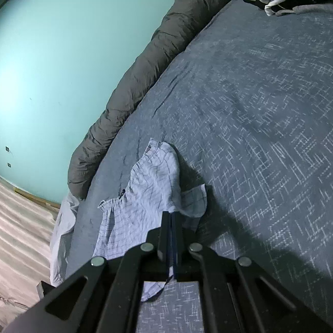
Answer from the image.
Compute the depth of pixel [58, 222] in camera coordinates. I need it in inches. 53.5 inches
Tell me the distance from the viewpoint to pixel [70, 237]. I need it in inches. 40.1 inches
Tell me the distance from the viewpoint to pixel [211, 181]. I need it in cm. 18.9 centimetres
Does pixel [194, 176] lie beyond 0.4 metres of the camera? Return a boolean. false
